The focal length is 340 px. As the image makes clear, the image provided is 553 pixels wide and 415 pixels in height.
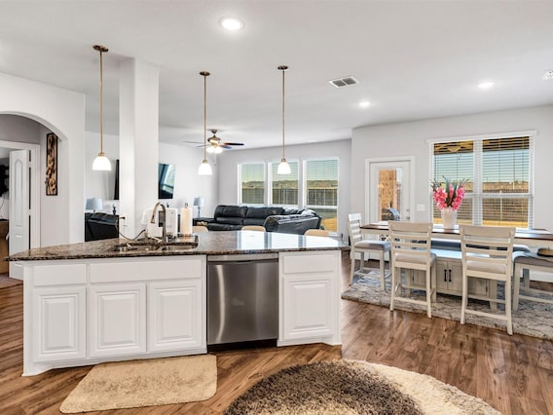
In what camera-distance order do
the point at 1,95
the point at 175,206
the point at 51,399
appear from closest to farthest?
the point at 51,399, the point at 1,95, the point at 175,206

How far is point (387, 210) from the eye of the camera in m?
6.52

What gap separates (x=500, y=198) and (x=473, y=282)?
238 cm

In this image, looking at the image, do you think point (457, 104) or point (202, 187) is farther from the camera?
point (202, 187)

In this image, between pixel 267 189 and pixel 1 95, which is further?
pixel 267 189

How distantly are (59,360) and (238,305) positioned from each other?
1.36 meters

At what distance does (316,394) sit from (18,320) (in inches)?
127

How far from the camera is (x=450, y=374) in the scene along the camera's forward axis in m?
2.48

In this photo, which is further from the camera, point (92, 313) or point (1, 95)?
point (1, 95)

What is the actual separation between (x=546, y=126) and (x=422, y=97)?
82.8 inches

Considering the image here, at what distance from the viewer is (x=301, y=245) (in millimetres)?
2997

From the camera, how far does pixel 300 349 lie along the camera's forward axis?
290 centimetres

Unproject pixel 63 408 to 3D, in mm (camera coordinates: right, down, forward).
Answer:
(-1296, 1225, 2058)

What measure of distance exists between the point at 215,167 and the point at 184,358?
848cm

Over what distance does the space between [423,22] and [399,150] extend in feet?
12.5

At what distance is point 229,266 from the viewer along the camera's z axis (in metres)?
2.76

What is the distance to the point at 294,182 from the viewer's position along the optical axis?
9.52m

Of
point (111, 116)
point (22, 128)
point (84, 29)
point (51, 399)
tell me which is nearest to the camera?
point (51, 399)

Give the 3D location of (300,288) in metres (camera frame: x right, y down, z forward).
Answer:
(0.20, 0.70, 2.89)

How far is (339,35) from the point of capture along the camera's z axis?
2.91 meters

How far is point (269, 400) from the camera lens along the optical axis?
6.93ft

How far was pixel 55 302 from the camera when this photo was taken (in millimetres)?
2464

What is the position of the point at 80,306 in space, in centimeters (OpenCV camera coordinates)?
(-145, 73, 249)
